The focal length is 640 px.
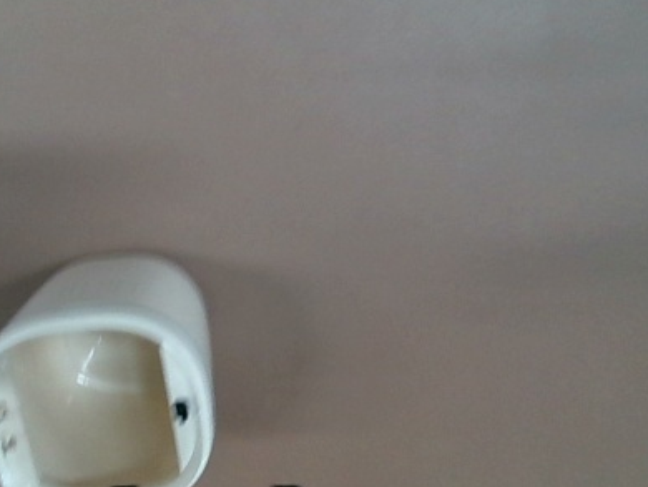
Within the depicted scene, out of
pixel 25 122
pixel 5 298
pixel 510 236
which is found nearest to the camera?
pixel 25 122

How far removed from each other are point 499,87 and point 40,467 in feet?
1.264

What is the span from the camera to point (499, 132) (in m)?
0.469

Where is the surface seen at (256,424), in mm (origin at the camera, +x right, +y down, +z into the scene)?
(-55, 148, 513)

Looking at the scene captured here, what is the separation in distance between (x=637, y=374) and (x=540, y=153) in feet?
0.694

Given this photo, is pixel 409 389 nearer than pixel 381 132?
No

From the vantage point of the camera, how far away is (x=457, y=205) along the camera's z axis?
481mm

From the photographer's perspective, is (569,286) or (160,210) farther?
(569,286)

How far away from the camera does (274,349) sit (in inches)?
19.47

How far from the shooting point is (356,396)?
51.7 cm

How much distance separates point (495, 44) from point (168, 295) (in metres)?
0.274

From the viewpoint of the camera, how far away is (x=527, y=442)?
55.5 centimetres

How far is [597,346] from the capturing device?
53.4cm

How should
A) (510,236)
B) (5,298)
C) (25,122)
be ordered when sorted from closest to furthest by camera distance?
1. (25,122)
2. (5,298)
3. (510,236)

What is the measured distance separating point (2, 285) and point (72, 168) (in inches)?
4.11

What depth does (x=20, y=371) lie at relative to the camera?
33.7 cm

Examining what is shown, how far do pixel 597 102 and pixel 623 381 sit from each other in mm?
231

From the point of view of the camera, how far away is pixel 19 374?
0.335 metres

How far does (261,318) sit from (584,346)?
26.0 centimetres

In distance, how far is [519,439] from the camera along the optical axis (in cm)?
55.2

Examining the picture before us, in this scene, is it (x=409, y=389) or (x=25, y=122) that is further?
(x=409, y=389)

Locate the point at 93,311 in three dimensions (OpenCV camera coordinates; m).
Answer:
(-0.122, 0.036, 0.329)

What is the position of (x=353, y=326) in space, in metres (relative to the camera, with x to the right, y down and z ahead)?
(0.022, 0.065, 0.498)
